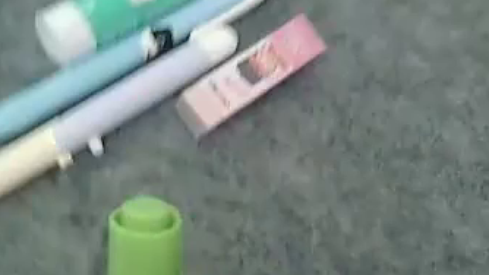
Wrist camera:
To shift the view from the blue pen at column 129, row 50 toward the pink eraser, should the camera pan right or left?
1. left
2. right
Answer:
2
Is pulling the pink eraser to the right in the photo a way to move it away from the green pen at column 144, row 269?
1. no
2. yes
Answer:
2
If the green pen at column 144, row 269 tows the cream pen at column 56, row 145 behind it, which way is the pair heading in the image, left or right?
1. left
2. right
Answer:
2
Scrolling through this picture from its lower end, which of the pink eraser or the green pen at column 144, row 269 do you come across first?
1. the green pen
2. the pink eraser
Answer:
1
